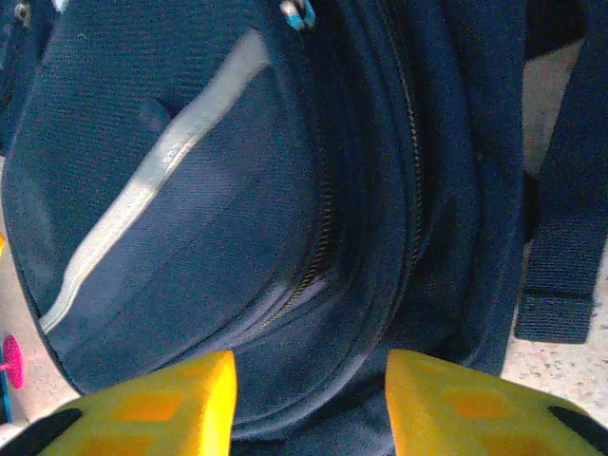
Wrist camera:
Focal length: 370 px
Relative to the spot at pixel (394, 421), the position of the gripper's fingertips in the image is higher.
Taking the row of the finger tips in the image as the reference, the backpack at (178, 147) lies above it.
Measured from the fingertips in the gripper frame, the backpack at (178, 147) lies 41 millimetres to the left, 45 millimetres up and 45 millimetres forward.
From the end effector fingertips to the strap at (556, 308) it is 94 millimetres.
